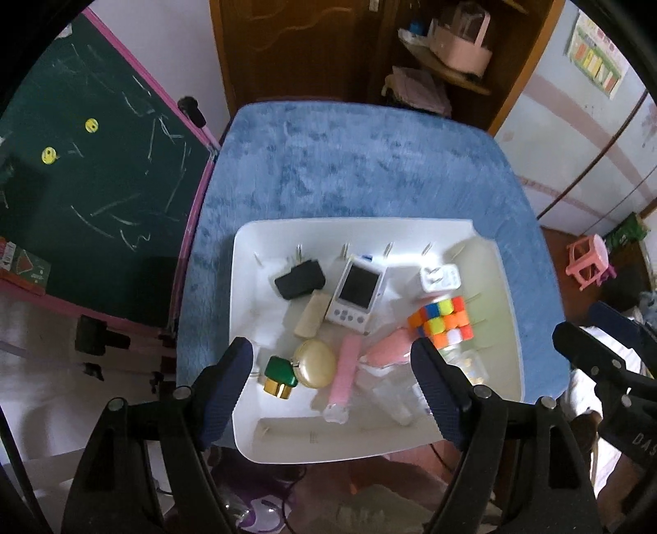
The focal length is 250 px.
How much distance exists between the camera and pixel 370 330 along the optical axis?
0.302 meters

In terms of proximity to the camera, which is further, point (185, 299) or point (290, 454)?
point (185, 299)

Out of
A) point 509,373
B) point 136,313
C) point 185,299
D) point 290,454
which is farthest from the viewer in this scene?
point 136,313

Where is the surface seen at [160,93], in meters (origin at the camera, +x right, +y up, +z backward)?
(-0.377, 0.404, -0.357)

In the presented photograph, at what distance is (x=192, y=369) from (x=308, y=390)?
150 millimetres

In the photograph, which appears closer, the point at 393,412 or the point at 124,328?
the point at 393,412

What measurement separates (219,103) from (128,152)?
1.079 meters

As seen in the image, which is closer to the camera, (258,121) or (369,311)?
(369,311)

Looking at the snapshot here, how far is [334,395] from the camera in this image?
249 mm

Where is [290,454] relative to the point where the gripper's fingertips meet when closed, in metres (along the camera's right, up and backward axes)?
(-0.036, -0.130, -0.057)

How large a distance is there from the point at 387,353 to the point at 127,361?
1.521ft

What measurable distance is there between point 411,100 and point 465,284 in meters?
0.936

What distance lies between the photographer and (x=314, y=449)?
20.0cm

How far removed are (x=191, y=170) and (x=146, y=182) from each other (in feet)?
0.482

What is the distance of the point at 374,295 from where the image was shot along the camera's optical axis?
29.4cm

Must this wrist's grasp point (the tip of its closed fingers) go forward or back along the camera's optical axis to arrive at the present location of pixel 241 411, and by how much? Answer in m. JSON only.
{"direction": "forward", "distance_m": 0.073}

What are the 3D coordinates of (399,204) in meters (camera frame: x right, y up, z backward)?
(0.111, 0.111, -0.377)

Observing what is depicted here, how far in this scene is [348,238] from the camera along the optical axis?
11.59 inches

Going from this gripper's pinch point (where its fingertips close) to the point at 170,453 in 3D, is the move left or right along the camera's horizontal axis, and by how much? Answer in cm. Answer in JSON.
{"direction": "left", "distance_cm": 4.4}

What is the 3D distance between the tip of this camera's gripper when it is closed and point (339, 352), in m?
0.152

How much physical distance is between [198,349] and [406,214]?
1.161 ft

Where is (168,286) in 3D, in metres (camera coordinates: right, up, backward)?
(-0.318, -0.024, -0.424)

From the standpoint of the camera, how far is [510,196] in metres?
0.415

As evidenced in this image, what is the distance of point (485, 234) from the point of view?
371 mm

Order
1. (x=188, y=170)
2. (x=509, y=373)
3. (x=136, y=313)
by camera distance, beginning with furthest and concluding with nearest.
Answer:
(x=188, y=170), (x=136, y=313), (x=509, y=373)

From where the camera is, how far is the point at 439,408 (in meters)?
0.080

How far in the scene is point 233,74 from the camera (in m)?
1.009
